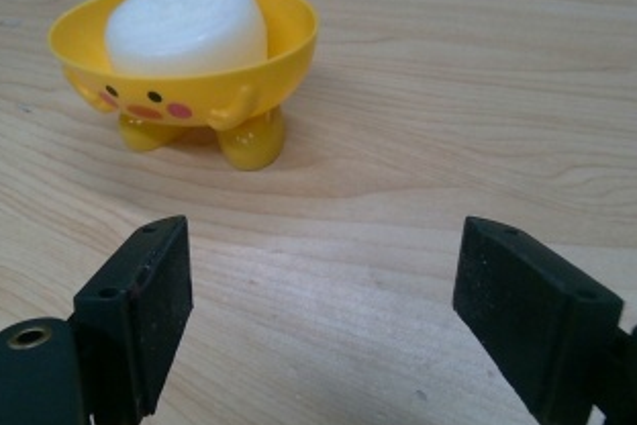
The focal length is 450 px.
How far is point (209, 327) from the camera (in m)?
0.164
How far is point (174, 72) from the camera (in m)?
0.167
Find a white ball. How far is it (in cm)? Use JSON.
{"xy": [186, 31], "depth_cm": 16.7}
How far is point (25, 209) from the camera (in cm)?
21.7
